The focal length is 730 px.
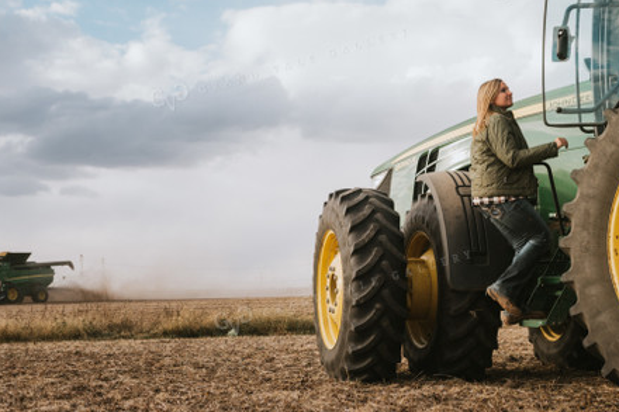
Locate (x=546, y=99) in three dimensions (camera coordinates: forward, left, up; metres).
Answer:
(4.96, -1.60, 0.72)

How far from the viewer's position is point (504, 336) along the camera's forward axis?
32.9ft

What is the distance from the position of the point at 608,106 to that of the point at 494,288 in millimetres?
1335

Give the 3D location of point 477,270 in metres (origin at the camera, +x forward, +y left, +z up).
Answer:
(4.66, -1.08, -0.42)

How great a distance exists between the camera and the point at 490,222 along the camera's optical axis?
4.77 m

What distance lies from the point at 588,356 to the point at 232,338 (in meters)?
6.54

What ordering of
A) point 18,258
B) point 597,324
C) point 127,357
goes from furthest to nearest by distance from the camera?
point 18,258 > point 127,357 > point 597,324

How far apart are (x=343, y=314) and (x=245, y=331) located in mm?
8540

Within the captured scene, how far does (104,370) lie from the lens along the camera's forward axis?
21.0 ft

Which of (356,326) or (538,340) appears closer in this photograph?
(356,326)

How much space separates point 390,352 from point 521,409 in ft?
3.94

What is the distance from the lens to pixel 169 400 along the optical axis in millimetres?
4542

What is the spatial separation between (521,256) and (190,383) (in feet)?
8.51

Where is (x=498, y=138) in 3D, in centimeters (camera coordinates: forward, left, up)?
(449, -116, 41)

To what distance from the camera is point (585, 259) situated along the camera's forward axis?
350 cm

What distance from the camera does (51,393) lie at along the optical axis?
5.02 m

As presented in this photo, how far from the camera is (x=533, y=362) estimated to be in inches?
253

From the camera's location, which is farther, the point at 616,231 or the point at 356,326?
the point at 356,326

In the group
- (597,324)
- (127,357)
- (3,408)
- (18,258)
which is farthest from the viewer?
(18,258)

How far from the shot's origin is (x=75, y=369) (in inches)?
257

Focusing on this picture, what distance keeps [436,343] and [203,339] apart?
6656mm

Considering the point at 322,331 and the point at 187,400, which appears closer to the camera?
the point at 187,400

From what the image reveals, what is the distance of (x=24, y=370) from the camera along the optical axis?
21.4 ft
